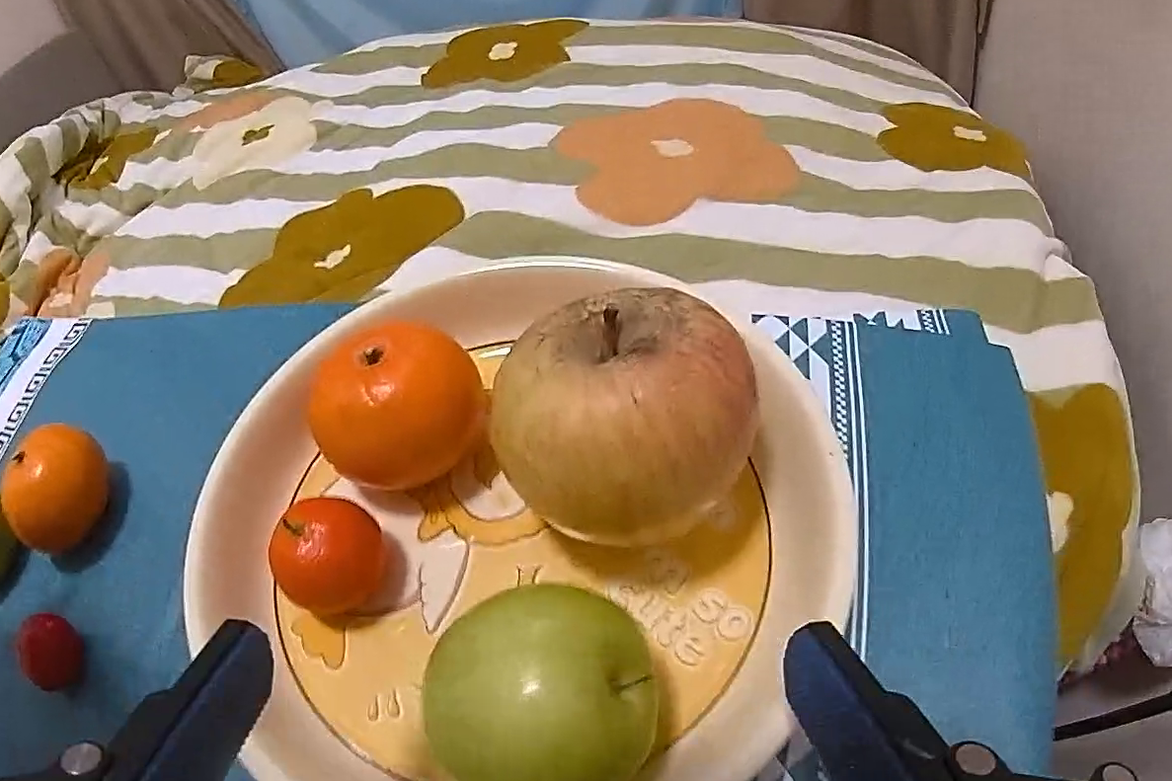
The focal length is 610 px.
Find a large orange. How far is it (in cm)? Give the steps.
Location: (393, 405)
Endpoints: (318, 445), (476, 366)
Size in the image = sqrt((476 - 318)^2 + (445 - 366)^2) = 177 px
Physical size ≈ 5.5 cm
Depth = focal length * physical size / size in the image = 610 * 5.5 / 177 = 19.0 cm
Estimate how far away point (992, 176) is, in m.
0.48
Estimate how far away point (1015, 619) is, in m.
0.14
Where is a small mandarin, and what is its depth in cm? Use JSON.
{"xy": [325, 554], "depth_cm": 16.3}
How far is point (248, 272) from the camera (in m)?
0.67
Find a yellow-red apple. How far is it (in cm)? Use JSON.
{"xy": [622, 414], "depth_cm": 13.3}
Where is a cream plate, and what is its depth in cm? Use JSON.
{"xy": [807, 473], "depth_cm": 15.7}
